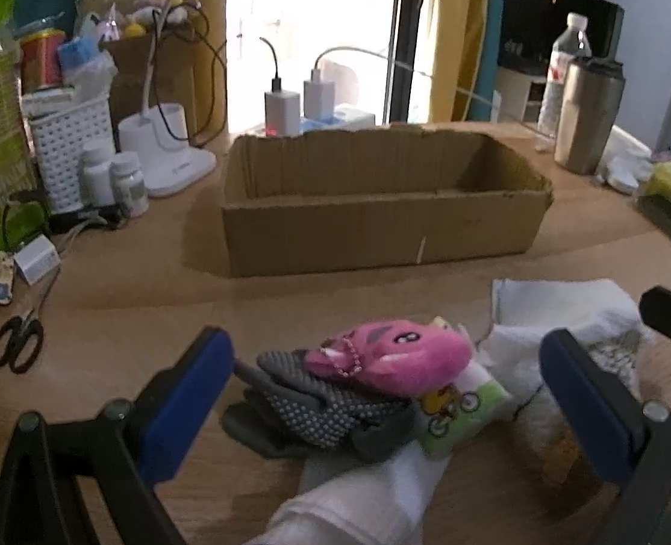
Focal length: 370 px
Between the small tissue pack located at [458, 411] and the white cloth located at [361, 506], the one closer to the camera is the white cloth.
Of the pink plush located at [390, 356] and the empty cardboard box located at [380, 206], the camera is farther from the empty cardboard box.
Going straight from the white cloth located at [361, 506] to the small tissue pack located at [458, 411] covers 3 in.
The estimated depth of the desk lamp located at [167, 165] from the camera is 15 in.
